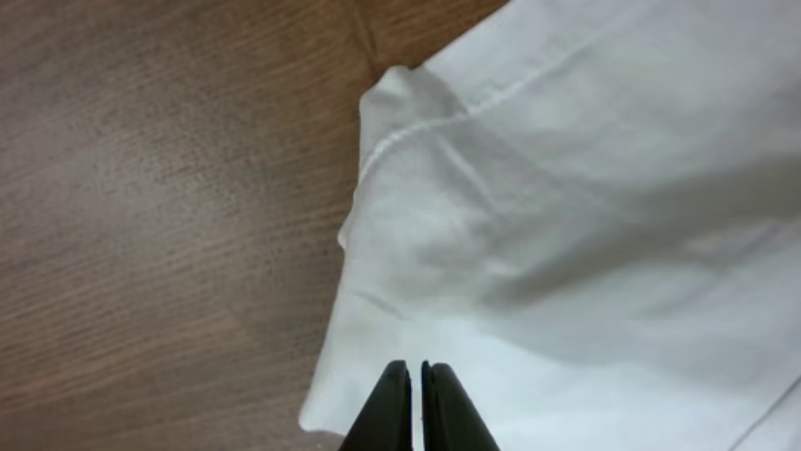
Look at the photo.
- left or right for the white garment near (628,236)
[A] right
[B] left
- [A] right
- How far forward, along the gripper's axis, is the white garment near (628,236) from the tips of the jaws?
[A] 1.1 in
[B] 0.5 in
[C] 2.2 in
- [C] 2.2 in
